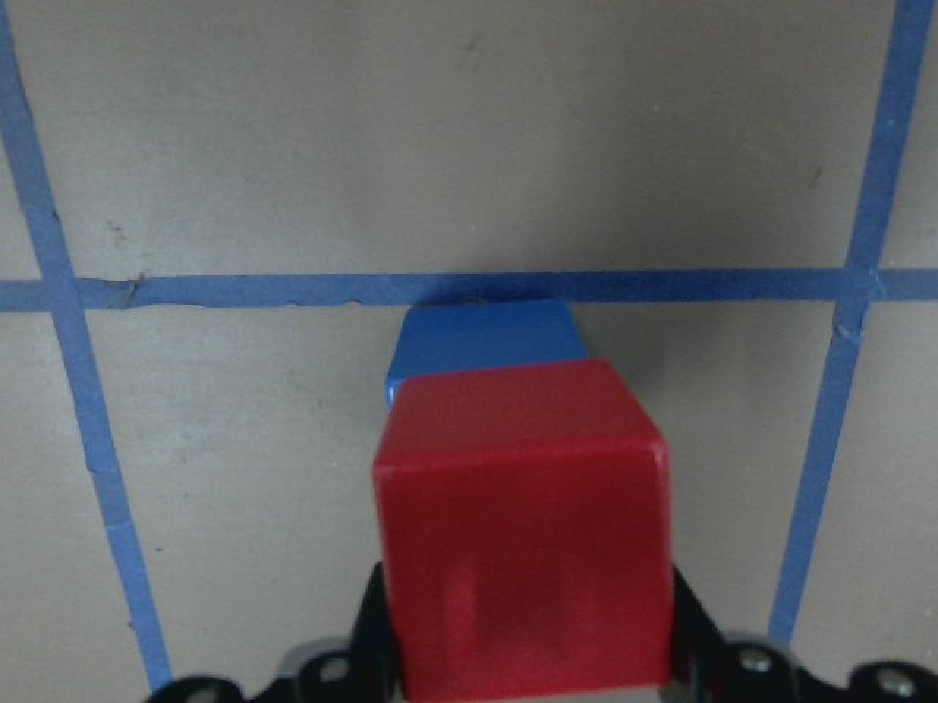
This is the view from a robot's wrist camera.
### Need to align with the red block seen at (x=521, y=533): what's my horizontal and vertical correction?
left by 0.3 cm and up by 3.0 cm

